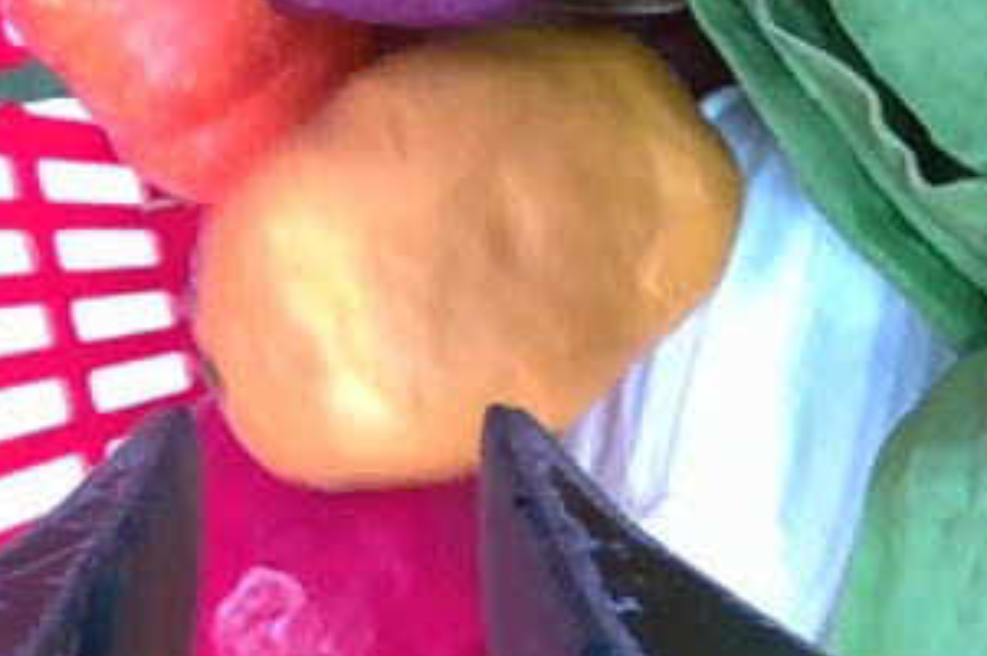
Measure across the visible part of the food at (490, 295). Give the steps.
Physical size ≈ 5.7 cm
Opposite edges: (324, 109), (589, 405)
Apparent size = √((589 - 324)² + (405 - 109)²) = 397 px
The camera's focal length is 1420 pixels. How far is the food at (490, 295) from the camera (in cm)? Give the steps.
Distance = focal length · physical size / apparent size = 1420 · 5.7 / 397 = 20.4 cm
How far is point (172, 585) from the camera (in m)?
0.10
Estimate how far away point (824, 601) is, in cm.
22.2
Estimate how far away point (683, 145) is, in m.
0.21
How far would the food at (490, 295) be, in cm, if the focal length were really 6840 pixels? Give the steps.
Distance = focal length · physical size / apparent size = 6840 · 5.7 / 397 = 98.2 cm
